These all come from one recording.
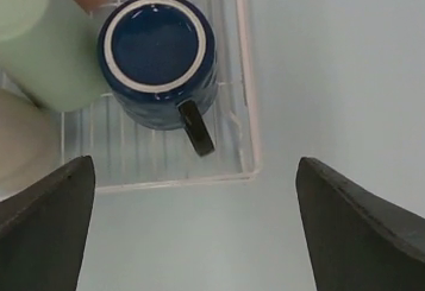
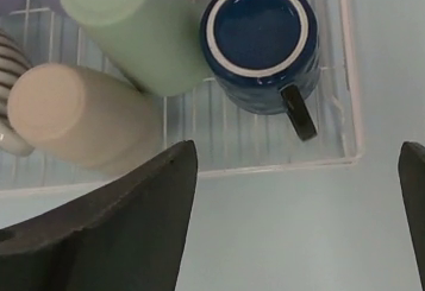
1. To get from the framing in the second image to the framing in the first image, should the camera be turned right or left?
Right.
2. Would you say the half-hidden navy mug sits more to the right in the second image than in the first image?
Yes.
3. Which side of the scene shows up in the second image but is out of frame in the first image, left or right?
Left.
